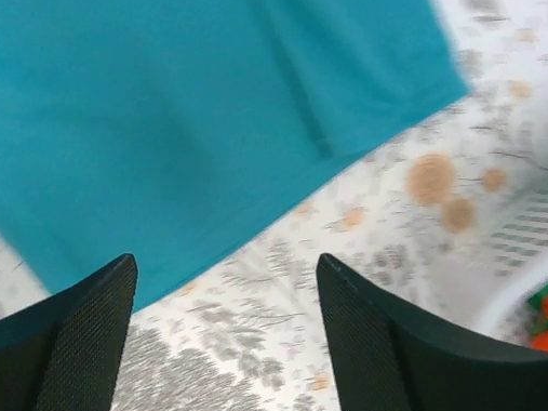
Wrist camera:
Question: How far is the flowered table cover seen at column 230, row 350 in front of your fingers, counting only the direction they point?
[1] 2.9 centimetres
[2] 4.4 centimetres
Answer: 2

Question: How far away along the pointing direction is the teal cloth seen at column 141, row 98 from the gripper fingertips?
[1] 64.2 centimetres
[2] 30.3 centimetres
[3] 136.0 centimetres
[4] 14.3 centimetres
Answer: 4

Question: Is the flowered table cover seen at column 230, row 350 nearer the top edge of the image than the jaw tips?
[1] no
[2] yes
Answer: 1

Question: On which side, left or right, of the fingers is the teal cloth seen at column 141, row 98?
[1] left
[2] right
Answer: 1

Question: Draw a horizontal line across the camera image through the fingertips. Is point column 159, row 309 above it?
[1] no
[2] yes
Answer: 1

